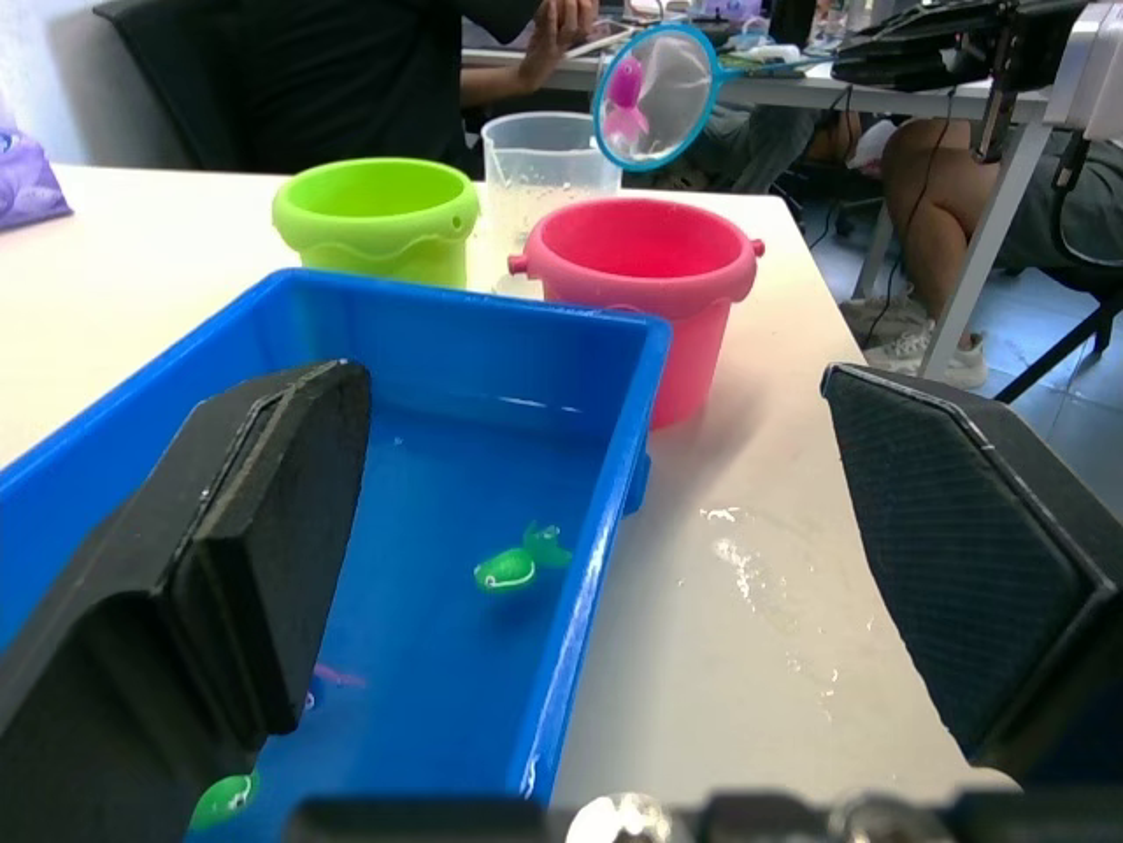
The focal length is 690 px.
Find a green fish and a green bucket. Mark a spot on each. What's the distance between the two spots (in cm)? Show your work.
Green fish: at (513, 569), depth ≈ 25.0 cm
Green bucket: at (341, 229), depth ≈ 34.8 cm
Difference in the image plane ≈ 17.7 cm
Depth difference = 34.8 − 25.0 = 9.8 cm
Total distance = √(difference in the image plane² + depth difference²) = √(17.7² + 9.8²) = 20.2 cm
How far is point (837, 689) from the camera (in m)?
0.235
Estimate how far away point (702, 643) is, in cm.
25.0
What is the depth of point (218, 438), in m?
0.067
